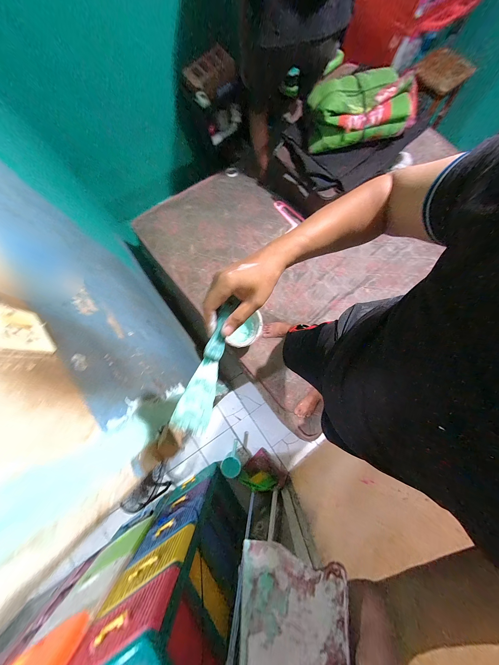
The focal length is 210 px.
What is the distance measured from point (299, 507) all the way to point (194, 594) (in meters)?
0.717

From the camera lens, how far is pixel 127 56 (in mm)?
1204

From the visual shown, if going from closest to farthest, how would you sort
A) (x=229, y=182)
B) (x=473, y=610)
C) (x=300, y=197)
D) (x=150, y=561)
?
(x=473, y=610) → (x=150, y=561) → (x=300, y=197) → (x=229, y=182)

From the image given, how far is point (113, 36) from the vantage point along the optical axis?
1.136 m

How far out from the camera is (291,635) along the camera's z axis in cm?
28.6

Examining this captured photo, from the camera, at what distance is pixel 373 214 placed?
1.028 feet

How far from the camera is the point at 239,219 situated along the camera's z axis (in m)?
1.398

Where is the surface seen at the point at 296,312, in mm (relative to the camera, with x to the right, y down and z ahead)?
(295, -124, 1332)

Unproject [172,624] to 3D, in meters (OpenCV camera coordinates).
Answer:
(-0.263, 1.003, 0.727)

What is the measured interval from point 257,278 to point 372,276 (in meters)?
1.314

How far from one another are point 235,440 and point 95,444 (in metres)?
1.559

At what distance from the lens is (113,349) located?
510 millimetres

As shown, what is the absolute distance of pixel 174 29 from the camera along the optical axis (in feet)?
3.695

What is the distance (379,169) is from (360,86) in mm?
444

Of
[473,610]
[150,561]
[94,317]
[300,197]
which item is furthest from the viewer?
[300,197]

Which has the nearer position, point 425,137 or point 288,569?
point 288,569

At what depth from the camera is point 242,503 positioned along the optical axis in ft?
4.775

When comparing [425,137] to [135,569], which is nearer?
[135,569]

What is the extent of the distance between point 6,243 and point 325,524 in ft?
4.975

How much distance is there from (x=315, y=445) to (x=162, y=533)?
114.3cm

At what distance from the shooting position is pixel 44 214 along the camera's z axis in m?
0.664

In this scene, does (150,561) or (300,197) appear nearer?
(150,561)

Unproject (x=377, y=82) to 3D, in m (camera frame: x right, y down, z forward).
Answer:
(0.623, -1.218, 1.031)
